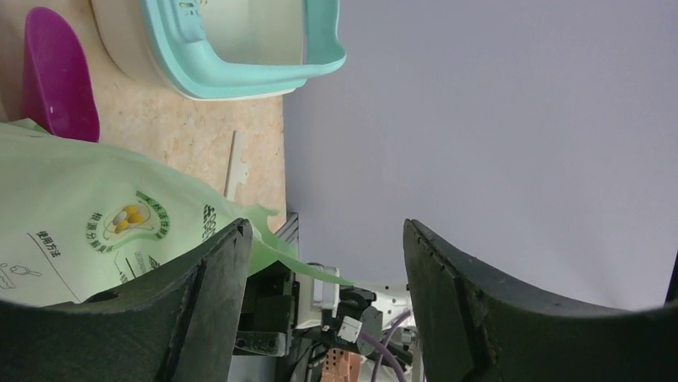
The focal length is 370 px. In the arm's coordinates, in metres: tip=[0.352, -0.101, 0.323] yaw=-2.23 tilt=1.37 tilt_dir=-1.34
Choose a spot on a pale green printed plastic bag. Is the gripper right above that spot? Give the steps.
Pale green printed plastic bag: at (86, 213)
Going straight down, the gripper lands at: (90, 216)
Error right in the image ~ -0.001 m
Error up in the image ~ 0.002 m
Image right, in the arm's axes = (cos(yaw), sin(yaw)) = (cos(-2.23), sin(-2.23)) = (-0.612, -0.790)
Image up, in the arm's axes = (-sin(yaw), cos(yaw)) = (0.790, -0.612)
Move = error right * image right + error up * image up = -0.001 * (-0.612, -0.790) + 0.002 * (0.790, -0.612) = (0.002, 0.000) m
Goal = tip + move = (0.352, -0.101) + (0.002, 0.000) = (0.354, -0.101) m
Distance to move = sqrt(0.002**2 + 0.000**2) = 0.002 m
Lined up (within 0.02 m)? 0.002 < 0.02, so yes
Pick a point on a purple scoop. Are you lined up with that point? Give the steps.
Purple scoop: at (59, 103)
Going straight down, the gripper lands at: (90, 216)
Error right in the image ~ 0.102 m (measured parallel to the ground, though from here the point appears left of the landing spot)
Error up in the image ~ 0.089 m
Image right, in the arm's axes = (cos(yaw), sin(yaw)) = (cos(-2.23), sin(-2.23)) = (-0.612, -0.790)
Image up, in the arm's axes = (-sin(yaw), cos(yaw)) = (0.790, -0.612)
Move = error right * image right + error up * image up = 0.102 * (-0.612, -0.790) + 0.089 * (0.790, -0.612) = (0.008, -0.135) m
Goal = tip + move = (0.352, -0.101) + (0.008, -0.135) = (0.360, -0.236) m
Distance to move = sqrt(0.008**2 + (-0.135)**2) = 0.135 m
Lined up (within 0.02 m)? 0.135 >= 0.02, so no
